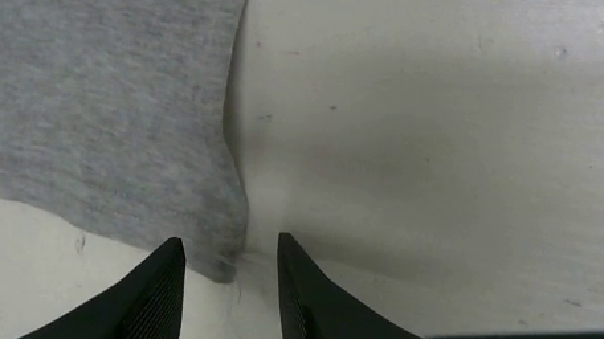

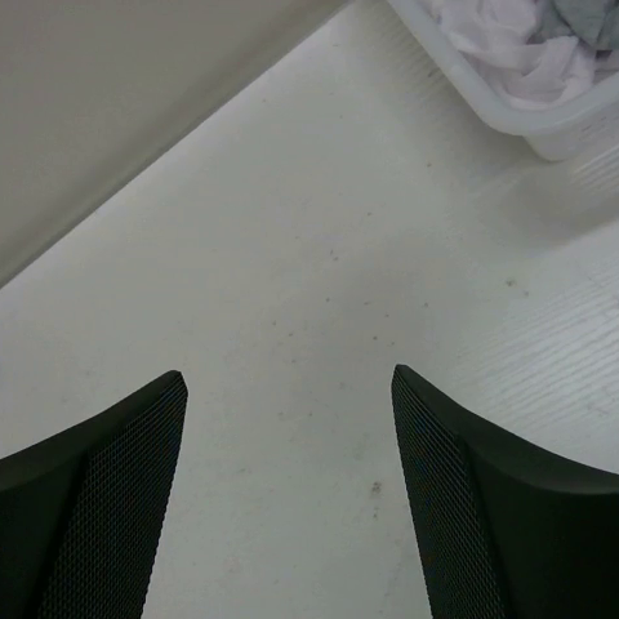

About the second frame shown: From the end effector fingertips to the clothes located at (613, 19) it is 33.0 cm.
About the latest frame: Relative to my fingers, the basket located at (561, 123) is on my right.
